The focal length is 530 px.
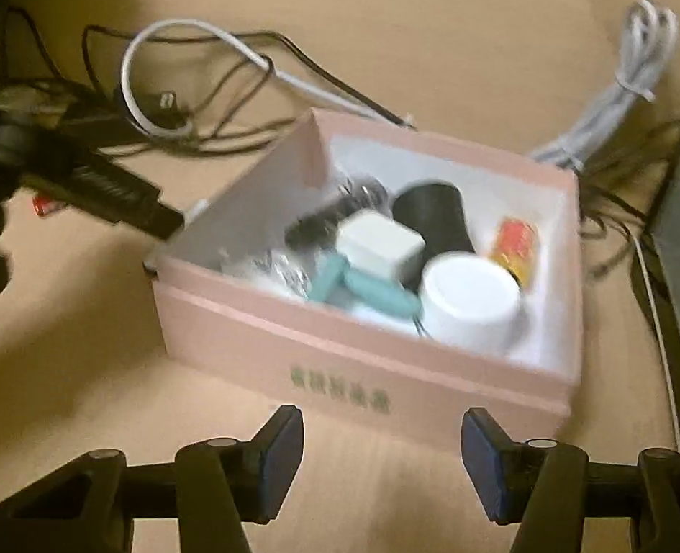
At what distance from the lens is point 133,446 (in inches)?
9.34

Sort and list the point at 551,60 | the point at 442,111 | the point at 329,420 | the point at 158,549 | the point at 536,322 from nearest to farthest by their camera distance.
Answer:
the point at 158,549 → the point at 329,420 → the point at 536,322 → the point at 551,60 → the point at 442,111

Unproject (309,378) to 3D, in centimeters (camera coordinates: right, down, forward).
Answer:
(-1.4, 4.7, 24.7)

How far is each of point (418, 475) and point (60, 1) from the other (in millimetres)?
561

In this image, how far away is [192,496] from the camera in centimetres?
7.6

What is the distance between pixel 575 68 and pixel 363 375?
30.6cm

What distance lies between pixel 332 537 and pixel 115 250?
240 millimetres

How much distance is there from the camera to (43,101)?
1.701 ft

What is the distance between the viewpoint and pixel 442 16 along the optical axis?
38.6 cm

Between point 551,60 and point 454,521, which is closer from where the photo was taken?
point 454,521

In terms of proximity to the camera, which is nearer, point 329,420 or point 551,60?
point 329,420

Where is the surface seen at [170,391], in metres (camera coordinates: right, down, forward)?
(-0.088, 0.058, 0.265)

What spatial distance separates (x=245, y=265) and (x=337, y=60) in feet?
0.732

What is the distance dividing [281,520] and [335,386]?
6.6cm

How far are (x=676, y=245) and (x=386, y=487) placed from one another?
0.236 metres

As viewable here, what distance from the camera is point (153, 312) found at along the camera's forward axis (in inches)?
12.04

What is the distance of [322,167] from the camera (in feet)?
1.302

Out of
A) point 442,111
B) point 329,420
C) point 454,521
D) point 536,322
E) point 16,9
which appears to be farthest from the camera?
point 16,9

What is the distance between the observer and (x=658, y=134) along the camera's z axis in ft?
1.194

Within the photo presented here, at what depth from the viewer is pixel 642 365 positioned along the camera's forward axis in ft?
0.970

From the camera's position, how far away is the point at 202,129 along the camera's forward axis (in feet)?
1.613

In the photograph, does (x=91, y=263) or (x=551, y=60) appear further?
(x=551, y=60)

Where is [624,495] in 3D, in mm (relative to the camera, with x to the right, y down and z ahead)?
(48, 37, 77)
